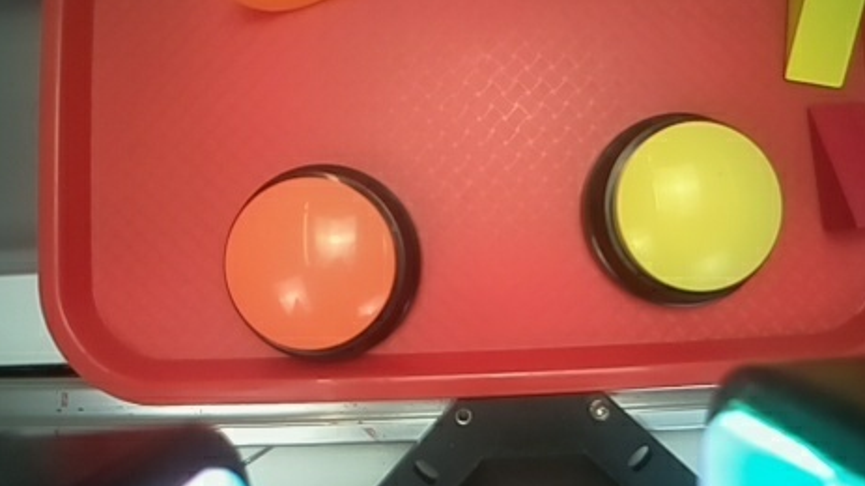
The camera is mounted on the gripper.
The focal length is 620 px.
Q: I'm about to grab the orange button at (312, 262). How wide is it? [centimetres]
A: 6.9 centimetres.
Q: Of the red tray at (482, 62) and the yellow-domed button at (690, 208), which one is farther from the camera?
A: The red tray.
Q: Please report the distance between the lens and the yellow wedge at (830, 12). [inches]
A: 11.2 inches.
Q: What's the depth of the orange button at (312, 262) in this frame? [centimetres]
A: 24.6 centimetres.
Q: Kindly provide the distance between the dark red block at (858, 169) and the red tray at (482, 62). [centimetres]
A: 18.4 centimetres.
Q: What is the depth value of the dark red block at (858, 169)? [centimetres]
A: 28.2 centimetres.
